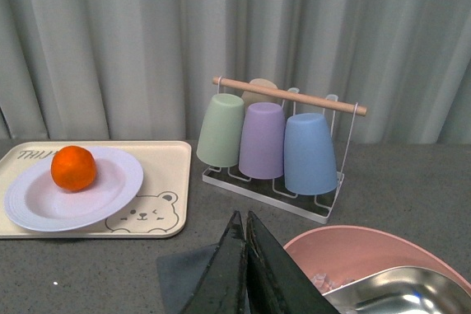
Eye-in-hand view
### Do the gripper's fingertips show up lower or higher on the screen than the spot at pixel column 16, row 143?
In the photo, the gripper's fingertips appear lower than the spot at pixel column 16, row 143.

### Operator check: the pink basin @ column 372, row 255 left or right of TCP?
Pretty sure it's right.

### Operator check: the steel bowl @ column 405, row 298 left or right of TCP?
Pretty sure it's right.

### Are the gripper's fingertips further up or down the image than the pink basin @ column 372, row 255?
The gripper's fingertips are further up in the image.

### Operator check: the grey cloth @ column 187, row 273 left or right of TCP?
Pretty sure it's left.

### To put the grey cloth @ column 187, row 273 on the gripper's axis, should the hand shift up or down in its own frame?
You'd move down.

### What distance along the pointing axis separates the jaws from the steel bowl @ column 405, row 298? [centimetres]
That'd be 12.5 centimetres.

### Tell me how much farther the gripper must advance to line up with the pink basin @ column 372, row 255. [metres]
0.187 metres.

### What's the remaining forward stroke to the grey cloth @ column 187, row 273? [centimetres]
21.3 centimetres or so.

